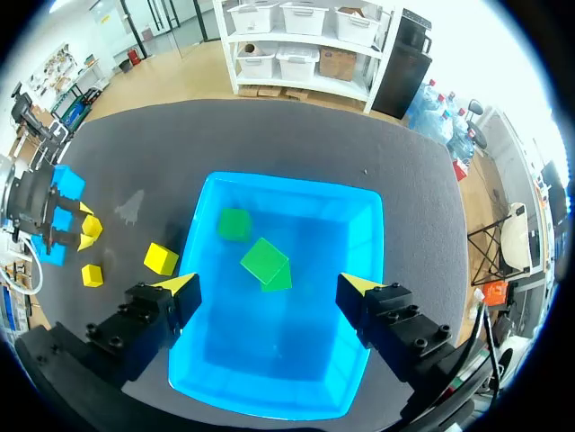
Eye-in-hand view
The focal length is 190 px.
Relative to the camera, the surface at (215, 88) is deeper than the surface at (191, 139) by 47 inches.
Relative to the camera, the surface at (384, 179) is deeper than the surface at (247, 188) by 3 inches.
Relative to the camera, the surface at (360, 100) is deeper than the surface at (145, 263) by 43 inches.
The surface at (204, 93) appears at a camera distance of 58 inches.
